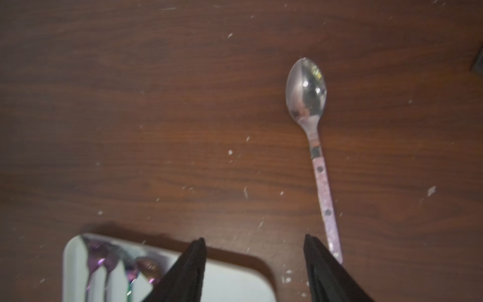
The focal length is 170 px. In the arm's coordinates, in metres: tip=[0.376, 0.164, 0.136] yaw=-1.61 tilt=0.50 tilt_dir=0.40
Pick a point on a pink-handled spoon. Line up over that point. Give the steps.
Pink-handled spoon: at (317, 146)
Spot straight below the gripper: (267, 195)
Error right in the picture ~ 0.054 m
Error up in the picture ~ 0.055 m
Picture right, in the arm's axes = (cos(yaw), sin(yaw)) = (cos(-1.61), sin(-1.61)) = (-0.039, -0.999)
Picture up, in the arm's axes = (-sin(yaw), cos(yaw)) = (0.999, -0.039)
Move = error right * picture right + error up * picture up = 0.054 * (-0.039, -0.999) + 0.055 * (0.999, -0.039) = (0.053, -0.056) m
New position = tip + move = (0.376, 0.164) + (0.053, -0.056) = (0.429, 0.108) m
Length of the move = sqrt(0.053**2 + (-0.056)**2) = 0.077 m
Lined up to begin with (within 0.02 m)? 0.077 >= 0.02, so no
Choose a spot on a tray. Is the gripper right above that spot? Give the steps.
Tray: at (235, 282)
Spot straight below the gripper: (267, 195)
Error right in the picture ~ -0.038 m
Error up in the picture ~ -0.105 m
Picture right, in the arm's axes = (cos(yaw), sin(yaw)) = (cos(-1.61), sin(-1.61)) = (-0.039, -0.999)
Picture up, in the arm's axes = (-sin(yaw), cos(yaw)) = (0.999, -0.039)
Move = error right * picture right + error up * picture up = -0.038 * (-0.039, -0.999) + (-0.105) * (0.999, -0.039) = (-0.103, 0.042) m
New position = tip + move = (0.376, 0.164) + (-0.103, 0.042) = (0.273, 0.206) m
Length of the move = sqrt((-0.103)**2 + 0.042**2) = 0.111 m
Lined up (within 0.02 m)? 0.111 >= 0.02, so no
